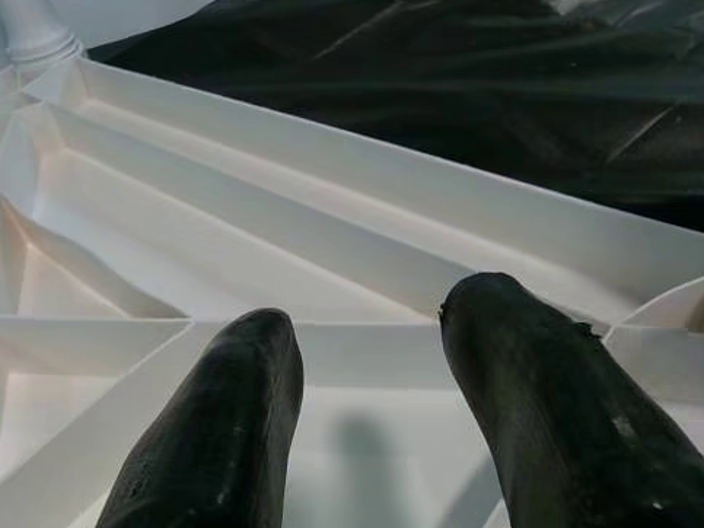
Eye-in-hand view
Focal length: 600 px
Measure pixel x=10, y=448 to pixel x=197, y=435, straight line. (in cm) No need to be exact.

16

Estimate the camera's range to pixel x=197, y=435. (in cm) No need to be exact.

6

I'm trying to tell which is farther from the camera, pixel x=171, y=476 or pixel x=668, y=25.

pixel x=668, y=25

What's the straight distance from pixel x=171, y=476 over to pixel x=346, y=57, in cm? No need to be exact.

35

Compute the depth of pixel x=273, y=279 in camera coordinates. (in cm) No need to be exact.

23

